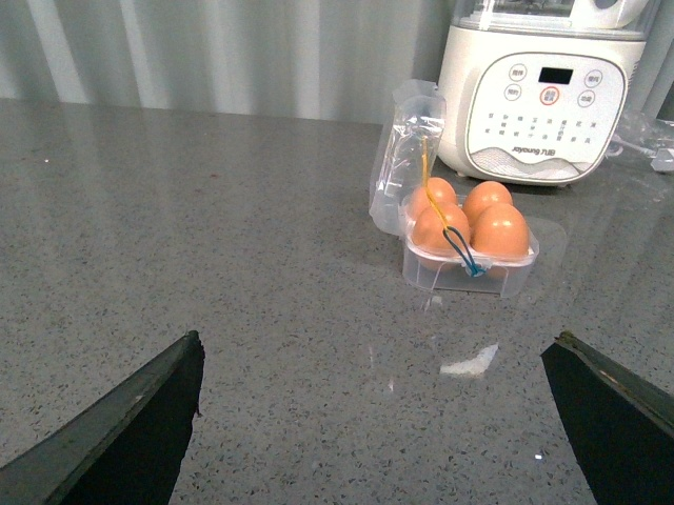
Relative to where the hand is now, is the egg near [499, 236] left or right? right
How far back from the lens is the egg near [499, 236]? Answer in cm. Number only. 30.7
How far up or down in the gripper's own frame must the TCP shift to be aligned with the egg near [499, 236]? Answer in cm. down: 7.0
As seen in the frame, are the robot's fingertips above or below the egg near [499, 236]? below
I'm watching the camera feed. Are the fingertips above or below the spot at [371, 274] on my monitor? below
